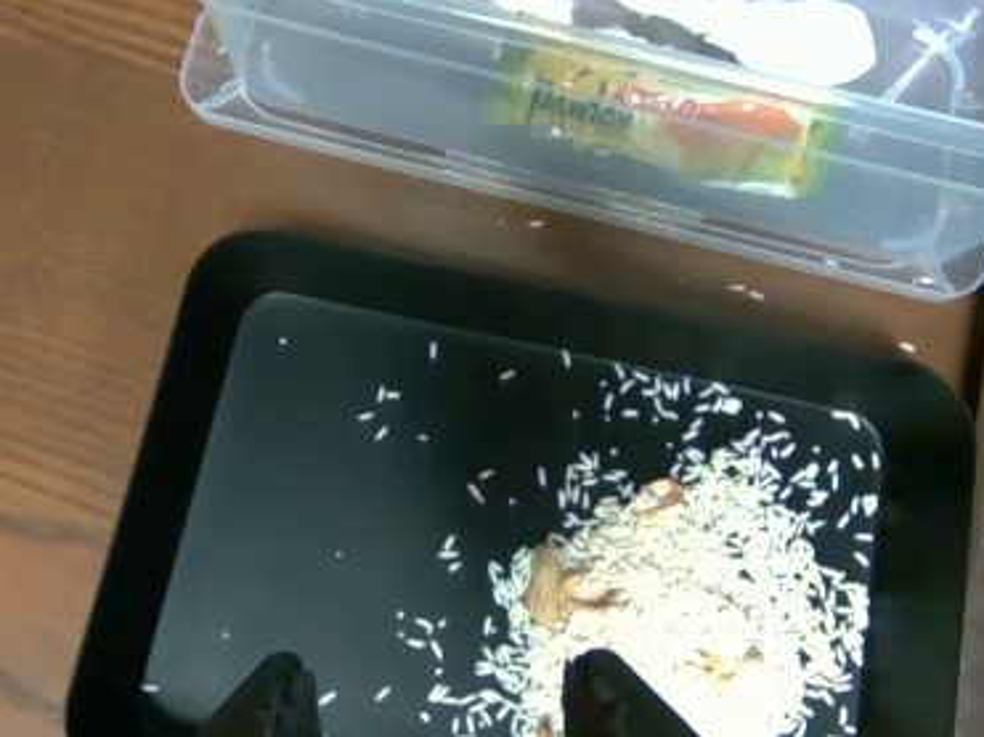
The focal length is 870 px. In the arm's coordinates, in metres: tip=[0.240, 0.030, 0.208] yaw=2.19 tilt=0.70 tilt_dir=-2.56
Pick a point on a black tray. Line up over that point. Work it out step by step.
Black tray: at (308, 510)
Spot straight below the gripper: (406, 635)
Error right in the picture ≈ -0.036 m
Error up in the picture ≈ 0.044 m
Picture right, in the arm's axes = (cos(yaw), sin(yaw)) = (cos(2.19), sin(2.19)) = (-0.580, 0.814)
Picture up, in the arm's axes = (-sin(yaw), cos(yaw)) = (-0.814, -0.580)
Move = error right × picture right + error up × picture up = -0.036 × (-0.580, 0.814) + 0.044 × (-0.814, -0.580) = (-0.015, -0.055) m
New position = tip + move = (0.240, 0.030) + (-0.015, -0.055) = (0.225, -0.025) m
Length of the move = √((-0.015)² + (-0.055)²) = 0.057 m
Lined up before the move (within 0.02 m)? 0.057 ≥ 0.02, so no
